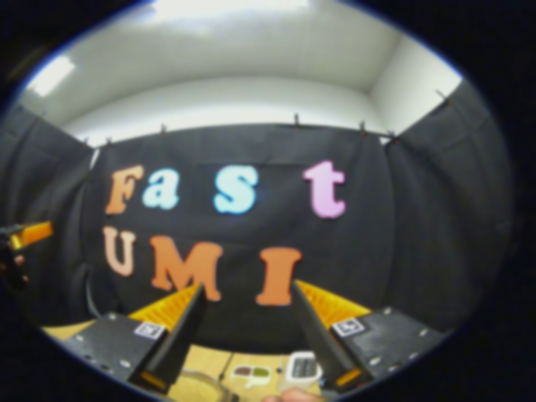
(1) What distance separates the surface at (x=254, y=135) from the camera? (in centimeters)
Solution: 69.9 cm.
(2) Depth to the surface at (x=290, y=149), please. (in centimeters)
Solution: 69.4 cm.
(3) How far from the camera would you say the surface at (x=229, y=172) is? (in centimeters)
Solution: 66.3 cm.
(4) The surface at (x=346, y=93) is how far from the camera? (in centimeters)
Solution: 161.7 cm.
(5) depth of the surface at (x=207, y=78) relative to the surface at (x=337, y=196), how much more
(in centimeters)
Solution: 75.4 cm.
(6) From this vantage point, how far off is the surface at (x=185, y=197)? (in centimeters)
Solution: 65.2 cm.
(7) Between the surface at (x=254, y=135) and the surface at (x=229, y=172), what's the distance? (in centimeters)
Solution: 21.8 cm.
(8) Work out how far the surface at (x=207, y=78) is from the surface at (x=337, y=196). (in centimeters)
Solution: 190.4 cm.
